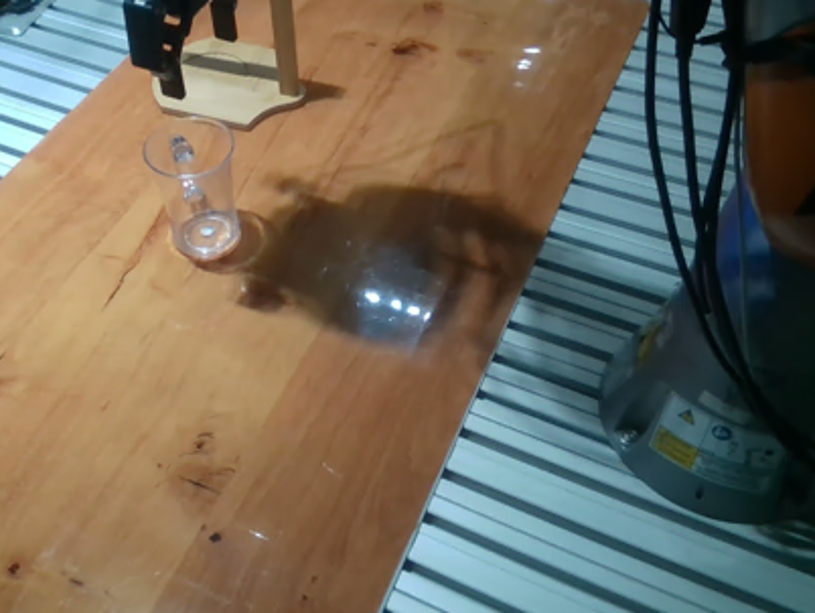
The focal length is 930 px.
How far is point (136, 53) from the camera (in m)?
0.76
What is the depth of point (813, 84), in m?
0.48
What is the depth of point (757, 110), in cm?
50.6
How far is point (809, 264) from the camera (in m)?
0.52
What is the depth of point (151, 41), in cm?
73.8
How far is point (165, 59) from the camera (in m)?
0.77
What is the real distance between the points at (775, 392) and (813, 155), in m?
0.24
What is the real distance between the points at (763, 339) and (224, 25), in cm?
52.0
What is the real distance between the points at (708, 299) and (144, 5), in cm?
47.8
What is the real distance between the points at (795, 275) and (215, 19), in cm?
53.6
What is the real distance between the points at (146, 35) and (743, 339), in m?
0.50
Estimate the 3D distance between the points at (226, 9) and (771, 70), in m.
0.49
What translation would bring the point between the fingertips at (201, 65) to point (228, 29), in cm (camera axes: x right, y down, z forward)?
2.2, -3.6, 1.4
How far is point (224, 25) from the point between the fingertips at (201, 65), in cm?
4.6
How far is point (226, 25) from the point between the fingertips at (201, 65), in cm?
4.6
